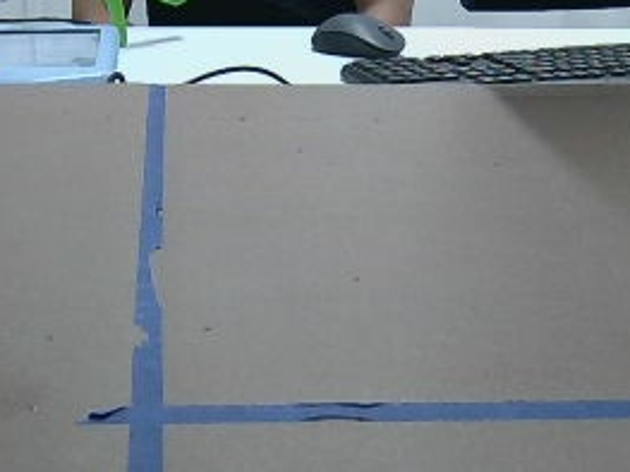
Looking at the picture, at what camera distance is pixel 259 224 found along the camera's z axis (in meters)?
0.484

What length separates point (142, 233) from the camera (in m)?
0.469

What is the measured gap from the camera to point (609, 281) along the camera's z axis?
446mm

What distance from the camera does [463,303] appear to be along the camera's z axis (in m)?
0.419

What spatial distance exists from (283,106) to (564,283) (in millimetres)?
268

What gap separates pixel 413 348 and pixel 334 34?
2.980 feet

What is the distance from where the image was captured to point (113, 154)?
56.4 centimetres

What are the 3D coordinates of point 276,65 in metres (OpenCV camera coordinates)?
(-0.042, -0.181, 1.203)

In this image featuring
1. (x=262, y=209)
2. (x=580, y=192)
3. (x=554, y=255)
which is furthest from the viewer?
(x=580, y=192)

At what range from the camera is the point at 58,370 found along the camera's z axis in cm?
35.4

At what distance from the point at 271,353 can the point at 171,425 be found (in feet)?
0.187

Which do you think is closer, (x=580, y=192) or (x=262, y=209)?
(x=262, y=209)

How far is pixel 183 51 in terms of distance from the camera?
4.100 ft

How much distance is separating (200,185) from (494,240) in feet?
0.463

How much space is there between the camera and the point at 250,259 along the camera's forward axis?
17.60 inches

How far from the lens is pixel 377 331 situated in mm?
394

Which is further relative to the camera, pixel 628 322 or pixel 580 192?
pixel 580 192

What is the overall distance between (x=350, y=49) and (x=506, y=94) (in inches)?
22.01

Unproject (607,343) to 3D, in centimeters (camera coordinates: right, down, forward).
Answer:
(10.1, 3.8, 39.6)

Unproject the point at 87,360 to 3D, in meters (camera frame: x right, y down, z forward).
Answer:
(-0.076, 0.041, 0.362)

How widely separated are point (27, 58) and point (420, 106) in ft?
1.699

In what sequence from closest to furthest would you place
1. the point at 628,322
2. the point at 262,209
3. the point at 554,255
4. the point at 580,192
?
1. the point at 628,322
2. the point at 554,255
3. the point at 262,209
4. the point at 580,192
